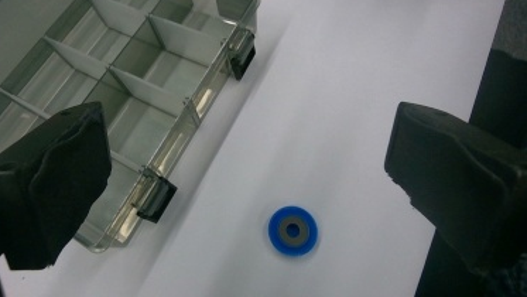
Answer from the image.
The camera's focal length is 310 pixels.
- the small blue disc width (real): 2.9 cm
- the small blue disc camera range: 18.8 cm
